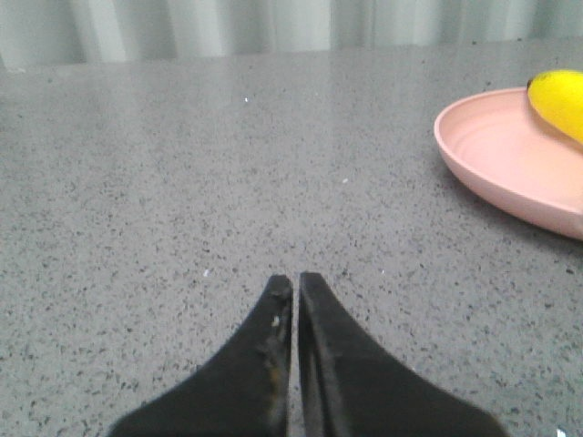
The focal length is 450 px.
How much distance separates the camera from the pink plate at <497, 159> (cm)? No need to be exact. Leave out the unit. (Use 'missing' if it's out of view.)
31

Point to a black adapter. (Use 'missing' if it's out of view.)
missing

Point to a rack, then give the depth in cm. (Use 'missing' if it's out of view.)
missing

